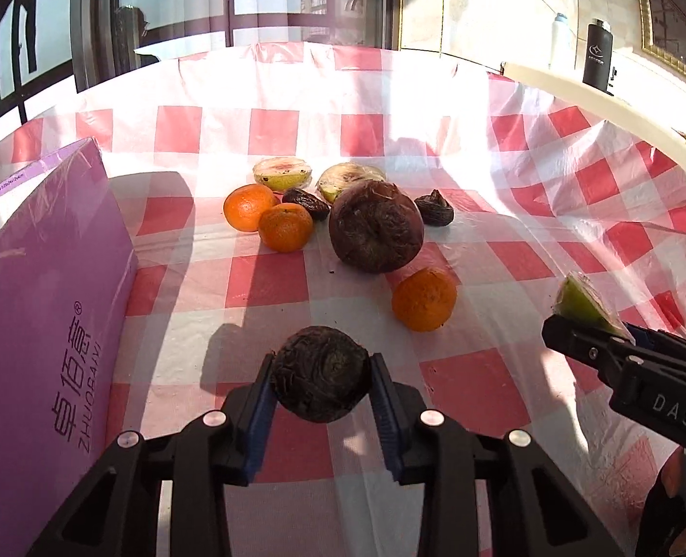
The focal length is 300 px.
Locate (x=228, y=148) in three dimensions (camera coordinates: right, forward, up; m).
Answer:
(-0.125, 0.292, 0.146)

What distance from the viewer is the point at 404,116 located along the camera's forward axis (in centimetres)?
32.6

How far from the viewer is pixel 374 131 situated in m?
0.330

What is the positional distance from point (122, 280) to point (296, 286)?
0.126 m

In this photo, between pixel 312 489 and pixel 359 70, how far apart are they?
0.377 metres

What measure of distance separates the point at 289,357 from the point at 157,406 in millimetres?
93

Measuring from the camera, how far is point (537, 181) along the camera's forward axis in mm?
337

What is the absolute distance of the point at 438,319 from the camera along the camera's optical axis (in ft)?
0.524

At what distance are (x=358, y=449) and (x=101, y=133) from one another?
0.387 m

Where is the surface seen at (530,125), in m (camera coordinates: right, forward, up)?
(0.277, 0.331, 0.225)

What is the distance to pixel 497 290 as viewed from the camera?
0.210m

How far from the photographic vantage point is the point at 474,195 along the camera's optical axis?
337mm

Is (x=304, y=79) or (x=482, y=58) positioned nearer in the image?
(x=304, y=79)

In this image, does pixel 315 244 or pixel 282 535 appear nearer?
pixel 282 535

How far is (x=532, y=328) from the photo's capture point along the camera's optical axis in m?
0.182

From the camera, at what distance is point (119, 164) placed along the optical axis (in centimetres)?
25.1

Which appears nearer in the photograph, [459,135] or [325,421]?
[325,421]
